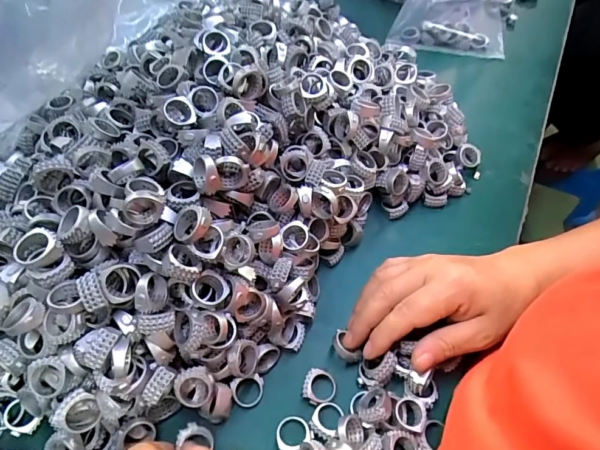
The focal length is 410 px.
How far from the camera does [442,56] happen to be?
0.494 m

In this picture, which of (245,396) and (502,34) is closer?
(245,396)

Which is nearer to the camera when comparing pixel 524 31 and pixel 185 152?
pixel 185 152

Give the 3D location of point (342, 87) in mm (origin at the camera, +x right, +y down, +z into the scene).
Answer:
(35, -114, 339)

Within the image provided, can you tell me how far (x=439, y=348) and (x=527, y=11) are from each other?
1.570ft

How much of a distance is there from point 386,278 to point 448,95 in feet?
0.654

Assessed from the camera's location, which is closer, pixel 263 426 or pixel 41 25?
pixel 263 426

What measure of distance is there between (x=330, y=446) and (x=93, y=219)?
0.203 metres

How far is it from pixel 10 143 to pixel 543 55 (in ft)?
1.928

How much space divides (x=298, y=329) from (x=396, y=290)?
3.21 inches

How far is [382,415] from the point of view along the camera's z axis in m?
0.265

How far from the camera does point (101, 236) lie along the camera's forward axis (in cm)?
24.6

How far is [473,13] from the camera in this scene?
485 millimetres

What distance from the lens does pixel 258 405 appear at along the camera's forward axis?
292mm

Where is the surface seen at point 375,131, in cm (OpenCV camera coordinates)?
(6.5, -8.1, 35.1)

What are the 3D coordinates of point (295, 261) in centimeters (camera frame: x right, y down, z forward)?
(-0.3, 2.7, 30.2)

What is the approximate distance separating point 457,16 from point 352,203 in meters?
0.317

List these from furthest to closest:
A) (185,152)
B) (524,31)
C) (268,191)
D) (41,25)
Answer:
1. (524,31)
2. (41,25)
3. (268,191)
4. (185,152)

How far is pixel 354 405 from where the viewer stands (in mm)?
288

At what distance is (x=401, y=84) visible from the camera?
37.7cm

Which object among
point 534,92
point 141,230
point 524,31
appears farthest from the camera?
point 524,31

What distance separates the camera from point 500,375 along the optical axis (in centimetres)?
24.5

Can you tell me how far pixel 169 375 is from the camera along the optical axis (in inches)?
10.09
